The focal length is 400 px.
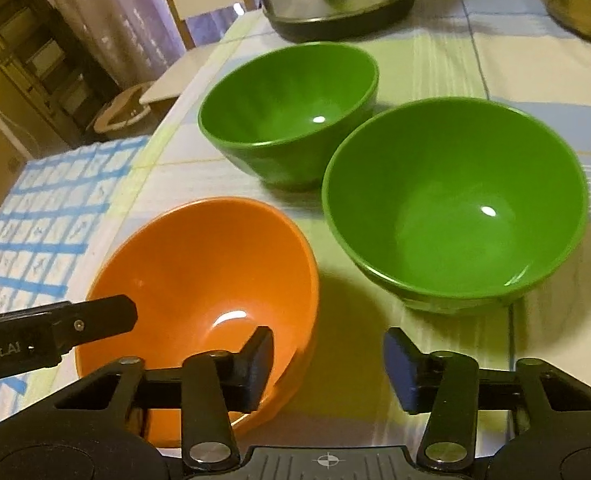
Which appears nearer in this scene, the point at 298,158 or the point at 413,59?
the point at 298,158

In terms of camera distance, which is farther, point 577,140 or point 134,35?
point 134,35

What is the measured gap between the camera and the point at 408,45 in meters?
0.437

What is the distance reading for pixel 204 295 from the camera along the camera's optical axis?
0.895ft

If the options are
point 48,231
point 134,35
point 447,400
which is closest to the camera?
point 447,400

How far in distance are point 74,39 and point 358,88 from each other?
215.9cm

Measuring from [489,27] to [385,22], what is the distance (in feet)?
0.448

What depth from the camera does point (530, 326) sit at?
20.9 cm

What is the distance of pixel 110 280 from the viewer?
239 millimetres

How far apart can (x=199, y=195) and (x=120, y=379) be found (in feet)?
1.013

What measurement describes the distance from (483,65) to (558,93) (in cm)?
9.1

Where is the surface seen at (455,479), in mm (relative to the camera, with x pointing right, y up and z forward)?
(23, -36, 49)

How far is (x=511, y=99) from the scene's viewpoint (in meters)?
0.328

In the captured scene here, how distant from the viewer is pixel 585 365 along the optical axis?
0.181 m

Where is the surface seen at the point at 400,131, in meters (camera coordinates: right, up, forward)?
(0.068, 0.072, 0.253)

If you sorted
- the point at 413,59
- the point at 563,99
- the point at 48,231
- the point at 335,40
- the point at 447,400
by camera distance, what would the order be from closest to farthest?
1. the point at 447,400
2. the point at 563,99
3. the point at 413,59
4. the point at 335,40
5. the point at 48,231

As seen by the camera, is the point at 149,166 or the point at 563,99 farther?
the point at 149,166

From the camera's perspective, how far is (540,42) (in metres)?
0.373

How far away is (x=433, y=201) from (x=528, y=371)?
0.658 ft

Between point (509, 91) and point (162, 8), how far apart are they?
1659mm

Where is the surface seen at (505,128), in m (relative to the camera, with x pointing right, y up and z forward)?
(0.133, 0.072, 0.226)

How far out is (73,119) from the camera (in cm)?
186.4

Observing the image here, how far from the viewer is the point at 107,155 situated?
1.080 m
